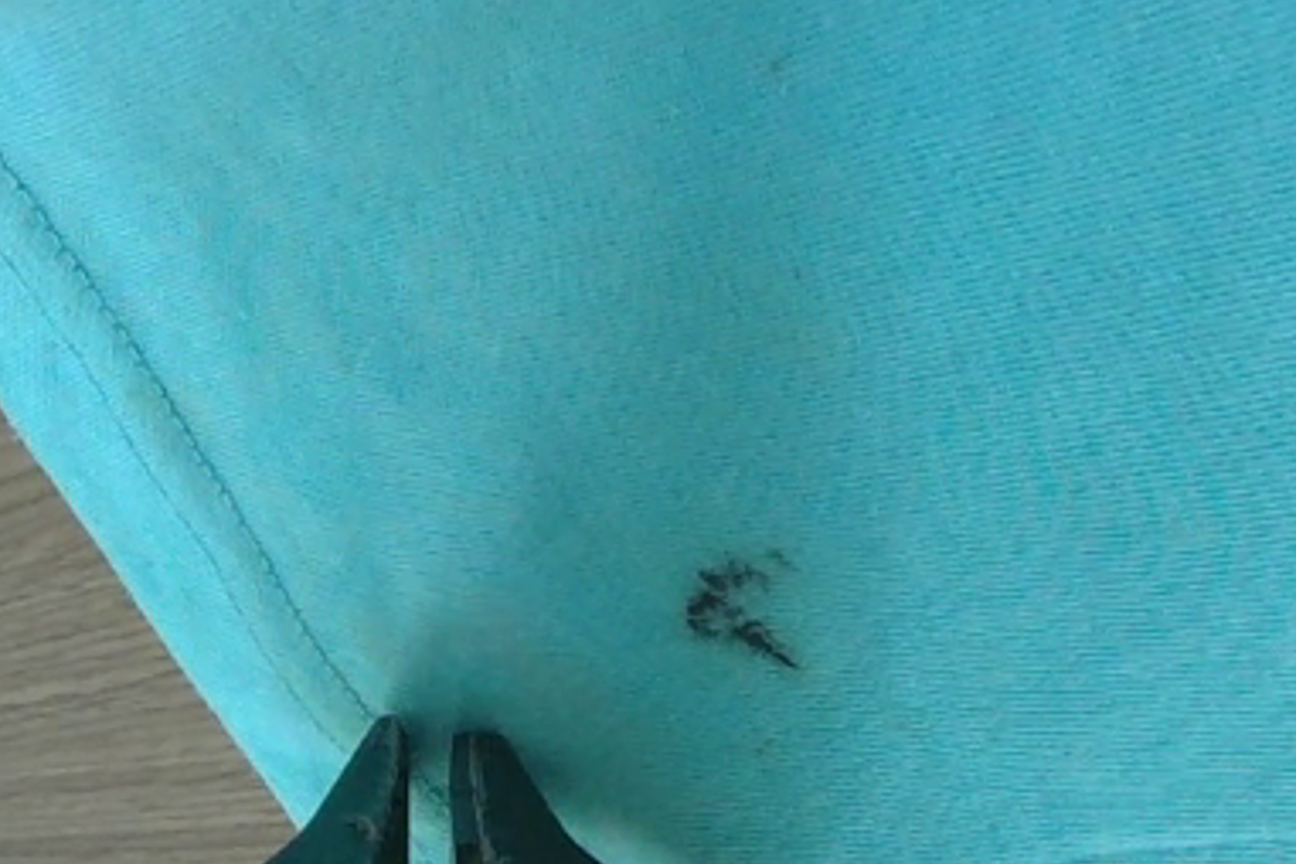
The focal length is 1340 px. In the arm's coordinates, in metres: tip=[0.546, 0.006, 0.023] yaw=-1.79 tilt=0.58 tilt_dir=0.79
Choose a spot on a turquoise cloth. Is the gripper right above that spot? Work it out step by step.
Turquoise cloth: pixel (831, 301)
Where the gripper would land: (452, 731)
Offset right in the image ≈ 0.036 m
Offset up in the image ≈ 0.059 m
Image right, in the arm's axes = (cos(yaw), sin(yaw)) = (cos(-1.79), sin(-1.79)) = (-0.217, -0.976)
Image up, in the arm's axes = (-sin(yaw), cos(yaw)) = (0.976, -0.217)
Move = offset right × image right + offset up × image up = 0.036 × (-0.217, -0.976) + 0.059 × (0.976, -0.217) = (0.050, -0.048) m
Target = tip + move = (0.546, 0.006) + (0.050, -0.048) = (0.596, -0.042) m
Distance to move = √(0.050² + (-0.048)²) = 0.069 m
Lined up (within 0.02 m)? 0.069 ≥ 0.02, so no
